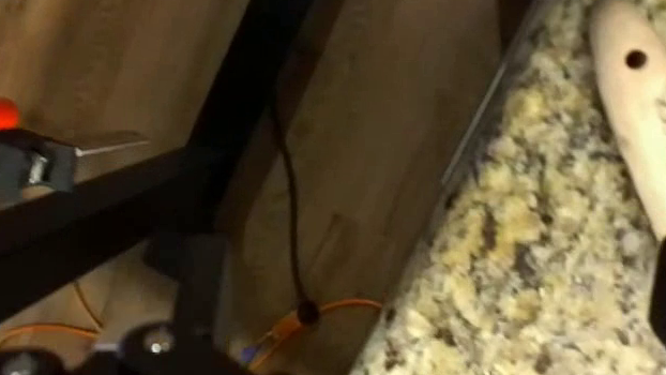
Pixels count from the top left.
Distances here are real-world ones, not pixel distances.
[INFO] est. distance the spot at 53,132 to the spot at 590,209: 105.9 centimetres.
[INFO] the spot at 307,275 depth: 122.5 centimetres.
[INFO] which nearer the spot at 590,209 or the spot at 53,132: The spot at 590,209.
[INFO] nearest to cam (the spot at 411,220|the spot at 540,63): The spot at 540,63.
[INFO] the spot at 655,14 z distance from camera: 25.1 centimetres.
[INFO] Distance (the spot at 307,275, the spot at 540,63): 98.7 centimetres.
